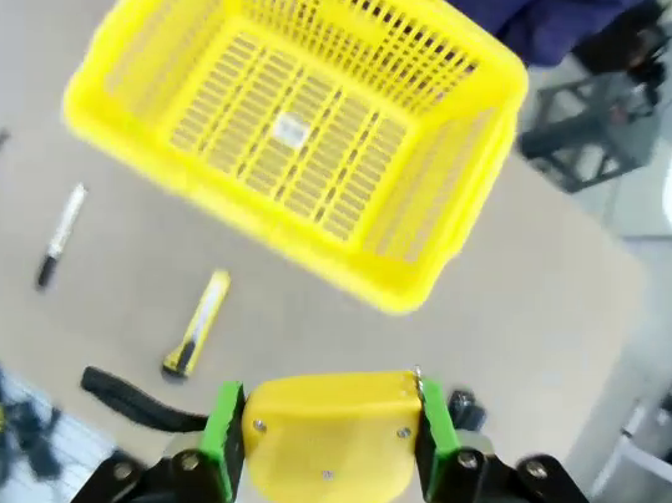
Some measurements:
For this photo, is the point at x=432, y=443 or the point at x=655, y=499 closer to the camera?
Should be the point at x=432, y=443.

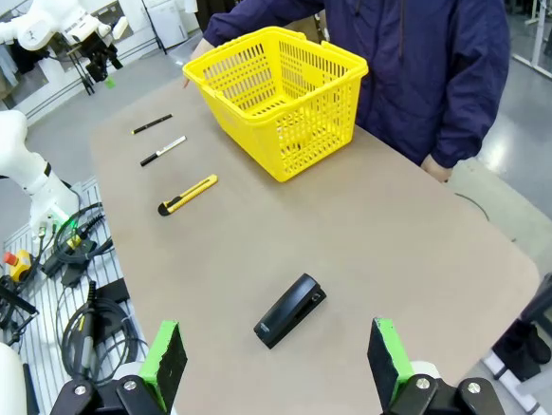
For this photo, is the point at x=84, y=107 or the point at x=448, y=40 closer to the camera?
Should be the point at x=448, y=40.

